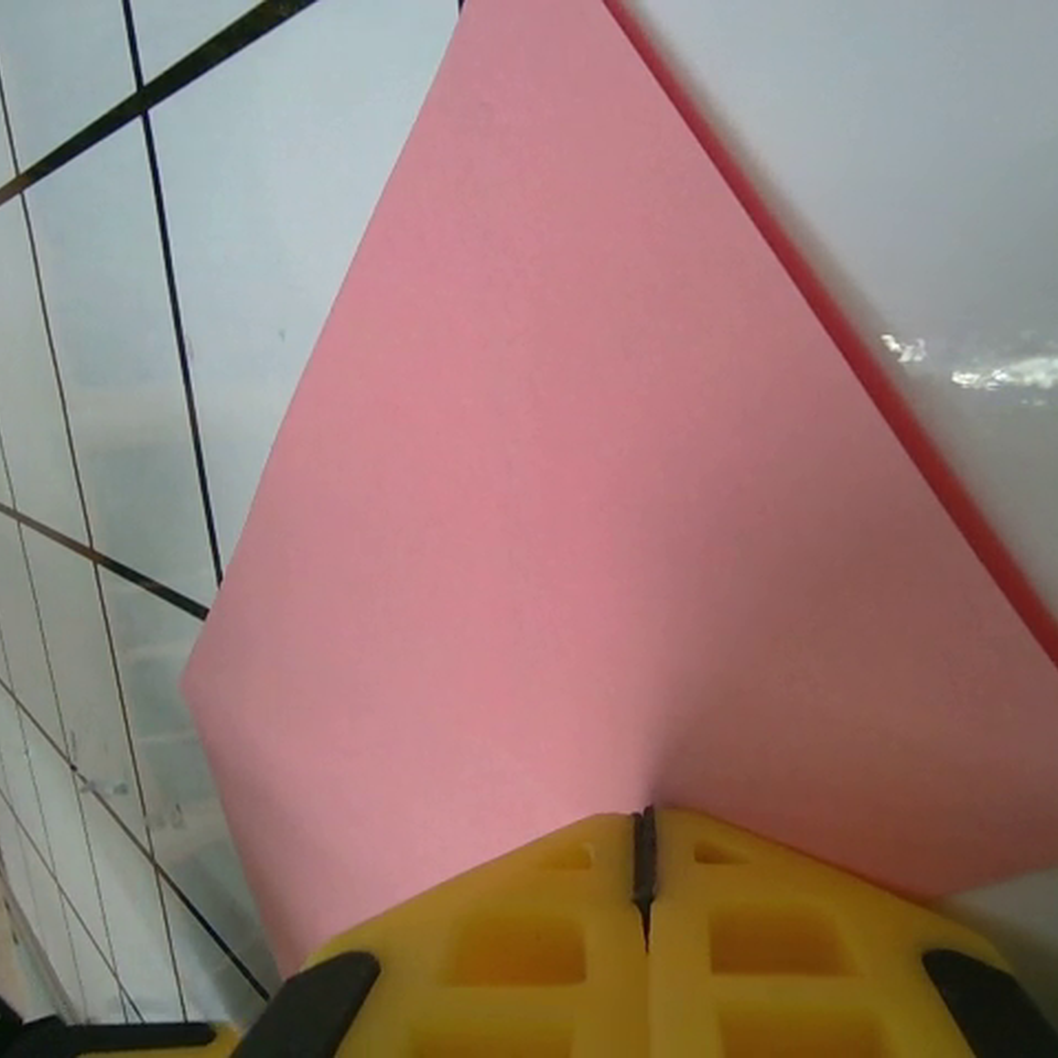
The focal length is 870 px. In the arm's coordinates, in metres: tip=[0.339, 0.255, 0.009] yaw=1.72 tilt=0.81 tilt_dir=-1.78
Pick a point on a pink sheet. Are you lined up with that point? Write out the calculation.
Pink sheet: pixel (594, 545)
Going straight down, the gripper lands at: (662, 851)
Gap right in the image ≈ -0.007 m
Gap up in the image ≈ 0.033 m
Image right, in the arm's axes = (cos(yaw), sin(yaw)) = (cos(1.72), sin(1.72)) = (-0.149, 0.989)
Image up, in the arm's axes = (-sin(yaw), cos(yaw)) = (-0.989, -0.149)
Move = gap right * image right + gap up * image up = -0.007 * (-0.149, 0.989) + 0.033 * (-0.989, -0.149) = (-0.032, -0.012) m
New position = tip + move = (0.339, 0.255) + (-0.032, -0.012) = (0.307, 0.243) m
Distance to move = sqrt((-0.032)^2 + (-0.012)^2) = 0.034 m
Lined up (within 0.02 m)? 0.034 >= 0.02, so no
